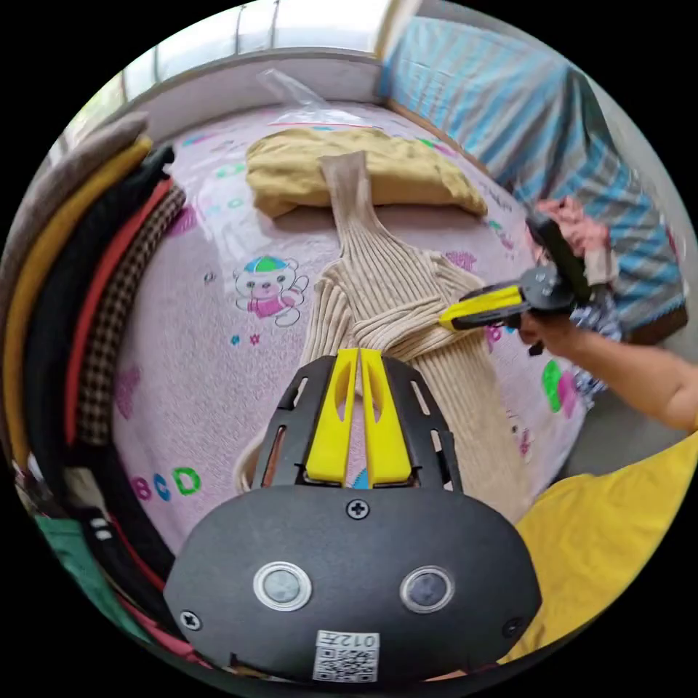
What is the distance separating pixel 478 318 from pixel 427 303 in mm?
113

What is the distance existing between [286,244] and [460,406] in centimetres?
41.7

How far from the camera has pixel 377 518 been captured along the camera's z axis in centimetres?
4.5

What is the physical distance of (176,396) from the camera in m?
0.23

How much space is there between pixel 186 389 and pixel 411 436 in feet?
1.04

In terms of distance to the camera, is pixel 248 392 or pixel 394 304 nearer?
pixel 248 392

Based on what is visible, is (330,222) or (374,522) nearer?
(374,522)

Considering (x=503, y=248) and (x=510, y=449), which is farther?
(x=503, y=248)

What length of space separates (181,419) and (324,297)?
0.28m

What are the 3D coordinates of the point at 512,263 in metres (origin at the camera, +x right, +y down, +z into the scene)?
(0.484, -0.275, 0.468)

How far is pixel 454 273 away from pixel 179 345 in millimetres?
517

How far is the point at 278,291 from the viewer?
310mm

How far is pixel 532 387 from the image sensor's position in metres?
0.37

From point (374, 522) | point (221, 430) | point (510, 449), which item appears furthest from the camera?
point (510, 449)

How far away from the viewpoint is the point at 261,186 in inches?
11.35

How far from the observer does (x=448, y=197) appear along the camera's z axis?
15.57 inches

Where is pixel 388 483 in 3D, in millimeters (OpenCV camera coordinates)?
(13, 44, 62)

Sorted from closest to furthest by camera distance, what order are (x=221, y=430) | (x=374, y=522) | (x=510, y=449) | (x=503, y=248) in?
(x=374, y=522), (x=221, y=430), (x=510, y=449), (x=503, y=248)

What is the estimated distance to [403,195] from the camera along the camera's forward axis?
14.82 inches

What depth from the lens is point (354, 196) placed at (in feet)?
1.09

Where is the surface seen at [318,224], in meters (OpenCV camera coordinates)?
(-0.067, -0.264, 0.364)

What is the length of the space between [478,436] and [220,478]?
41.0cm

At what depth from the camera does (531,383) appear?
1.206 ft
